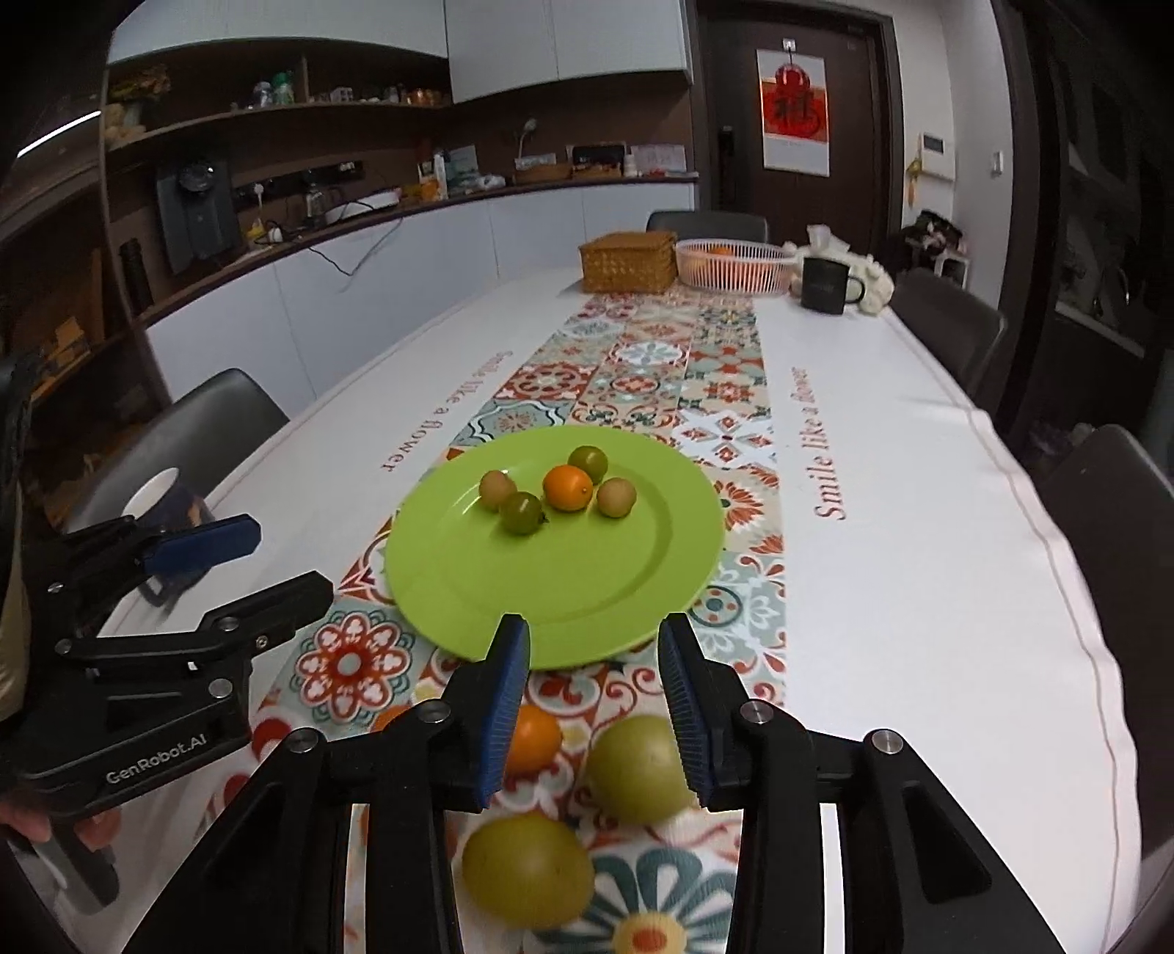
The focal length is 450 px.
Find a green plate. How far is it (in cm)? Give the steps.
Location: (593, 584)
Endpoints: (390, 588), (720, 506)
Size in the image = √((720 - 390)² + (588 - 506)²) = 340 px
Actual size ≈ 20.9 cm
Depth = focal length × actual size / size in the image = 450 × 20.9 / 340 = 27.7 cm
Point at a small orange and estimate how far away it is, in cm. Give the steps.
Location: (569, 488)
Endpoints: (543, 488), (592, 488)
Size in the image = 592 - 543 = 49 px
Actual size ≈ 3.3 cm
Depth = focal length × actual size / size in the image = 450 × 3.3 / 49 = 30.3 cm
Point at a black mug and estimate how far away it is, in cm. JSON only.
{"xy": [825, 276], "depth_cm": 62.6}
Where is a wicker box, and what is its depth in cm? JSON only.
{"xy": [621, 260], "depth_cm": 73.3}
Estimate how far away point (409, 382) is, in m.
0.54
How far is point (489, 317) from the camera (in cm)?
72.7
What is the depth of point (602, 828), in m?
0.16
